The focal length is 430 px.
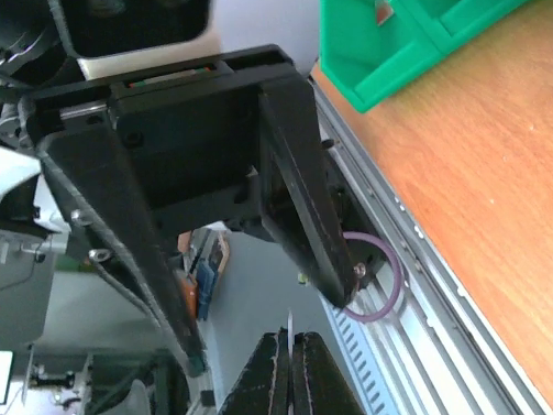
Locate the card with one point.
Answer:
(289, 325)

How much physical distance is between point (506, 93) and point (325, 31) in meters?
0.205

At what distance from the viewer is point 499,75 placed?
34.1 centimetres

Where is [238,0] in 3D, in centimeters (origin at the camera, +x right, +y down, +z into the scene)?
(-5.6, -30.1, 62.3)

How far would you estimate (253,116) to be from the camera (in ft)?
0.531

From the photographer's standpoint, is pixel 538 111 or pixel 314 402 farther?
pixel 538 111

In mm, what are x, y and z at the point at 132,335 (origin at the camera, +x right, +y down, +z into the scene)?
(-1073, 952, 3258)

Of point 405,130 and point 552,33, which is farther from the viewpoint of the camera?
point 405,130

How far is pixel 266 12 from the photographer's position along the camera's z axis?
64.3 centimetres

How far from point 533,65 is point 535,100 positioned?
29 millimetres

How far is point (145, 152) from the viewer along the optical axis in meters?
0.152

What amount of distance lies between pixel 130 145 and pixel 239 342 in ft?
2.039

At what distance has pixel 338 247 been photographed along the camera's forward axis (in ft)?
0.447

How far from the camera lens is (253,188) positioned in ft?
0.624

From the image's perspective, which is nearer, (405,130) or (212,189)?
(212,189)

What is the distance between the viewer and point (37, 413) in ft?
10.446

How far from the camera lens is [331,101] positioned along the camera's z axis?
0.580 metres

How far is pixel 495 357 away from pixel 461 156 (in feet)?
0.532
